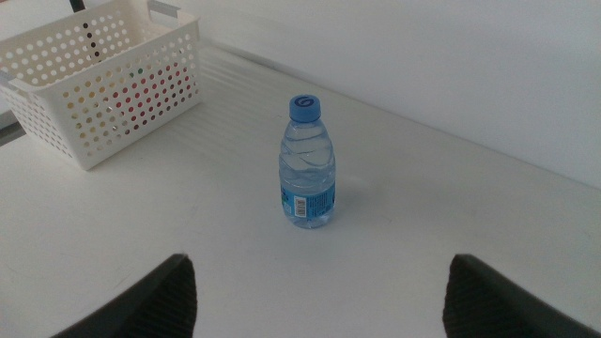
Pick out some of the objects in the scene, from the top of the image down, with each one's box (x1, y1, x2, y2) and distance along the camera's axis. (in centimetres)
- white plastic basket: [0, 0, 200, 170]; 53.1 cm
- blue plastic water bottle: [279, 95, 335, 228]; 44.1 cm

